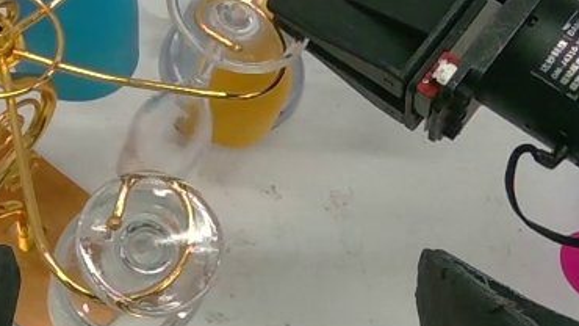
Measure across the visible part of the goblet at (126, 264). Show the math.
Real span ~ 6.1 cm
Edge pixels: (72, 223), (193, 314)
Span in the image = sqrt((193 - 72)**2 + (314 - 223)**2) = 151 px
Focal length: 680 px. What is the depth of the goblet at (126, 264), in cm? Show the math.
Depth = focal length * real span / span in the image = 680 * 6.1 / 151 = 27.5 cm
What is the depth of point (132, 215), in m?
0.259
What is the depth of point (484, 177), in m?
0.723
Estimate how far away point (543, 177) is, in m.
0.743
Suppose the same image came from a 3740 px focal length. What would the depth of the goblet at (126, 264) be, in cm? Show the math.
Depth = focal length * real span / span in the image = 3740 * 6.1 / 151 = 151.1 cm
